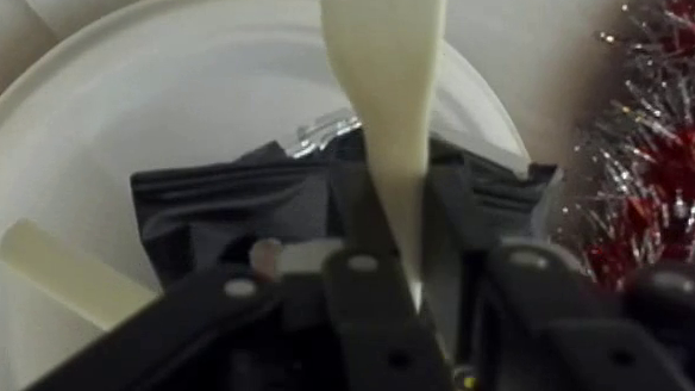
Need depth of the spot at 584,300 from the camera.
12.5 cm
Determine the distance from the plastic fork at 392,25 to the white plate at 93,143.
13.3 cm
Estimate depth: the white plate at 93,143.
27.2 cm
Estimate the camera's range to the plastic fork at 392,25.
17.6 cm
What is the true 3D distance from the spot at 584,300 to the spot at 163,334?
5.7 cm
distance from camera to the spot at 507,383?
12.7 cm
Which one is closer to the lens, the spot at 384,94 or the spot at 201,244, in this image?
the spot at 384,94
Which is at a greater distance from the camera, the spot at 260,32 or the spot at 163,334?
the spot at 260,32
